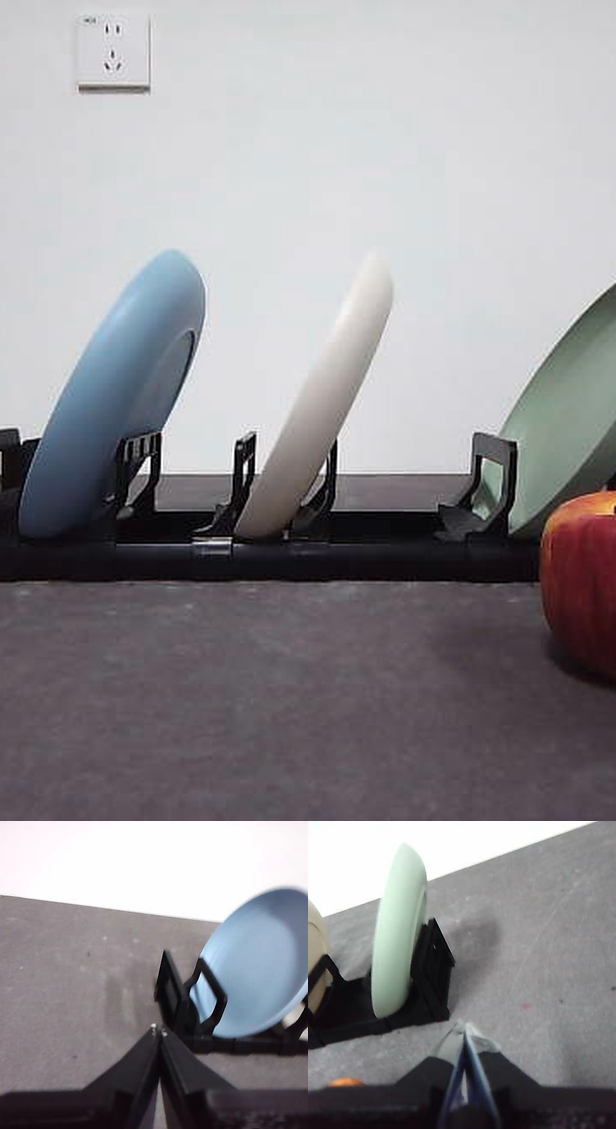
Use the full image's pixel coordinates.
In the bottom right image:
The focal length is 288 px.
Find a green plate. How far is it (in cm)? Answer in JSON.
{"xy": [399, 931], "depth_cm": 25.8}
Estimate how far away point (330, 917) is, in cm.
81.8
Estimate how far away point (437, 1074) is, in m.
0.084
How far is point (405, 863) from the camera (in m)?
0.275
